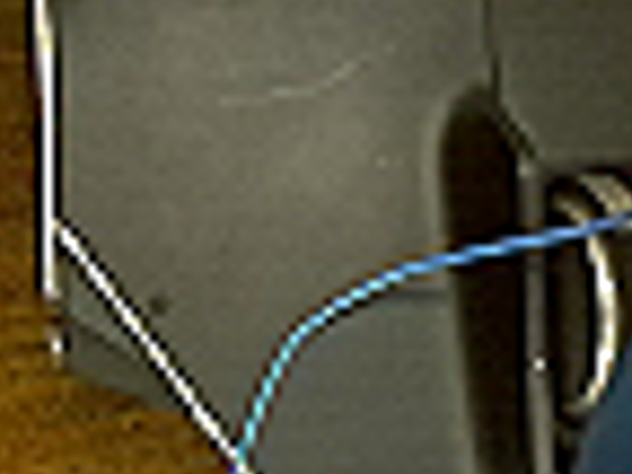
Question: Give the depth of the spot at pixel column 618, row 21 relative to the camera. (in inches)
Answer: About 18.8 inches.

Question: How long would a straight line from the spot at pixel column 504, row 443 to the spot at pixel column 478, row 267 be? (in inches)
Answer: approx 3.5 inches

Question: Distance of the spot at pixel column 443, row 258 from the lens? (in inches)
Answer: 15.5 inches, roughly.

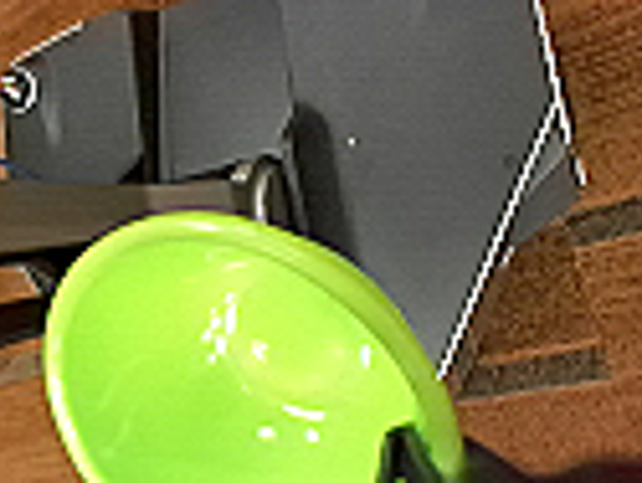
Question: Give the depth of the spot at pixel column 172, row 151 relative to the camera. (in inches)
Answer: About 22.1 inches.

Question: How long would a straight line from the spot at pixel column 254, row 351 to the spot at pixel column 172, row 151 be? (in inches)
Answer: approx 17.6 inches

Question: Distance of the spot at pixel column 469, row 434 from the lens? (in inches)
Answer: 27.8 inches, roughly.

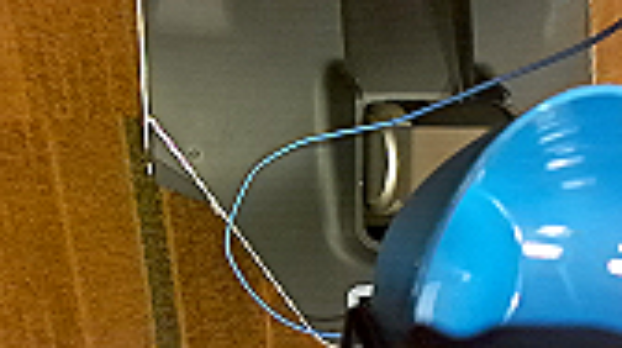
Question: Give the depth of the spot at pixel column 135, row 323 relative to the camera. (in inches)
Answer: About 26.7 inches.

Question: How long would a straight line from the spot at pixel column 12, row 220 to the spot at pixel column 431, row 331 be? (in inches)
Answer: approx 30.1 inches

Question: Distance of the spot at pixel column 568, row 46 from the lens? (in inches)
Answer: 18.7 inches, roughly.

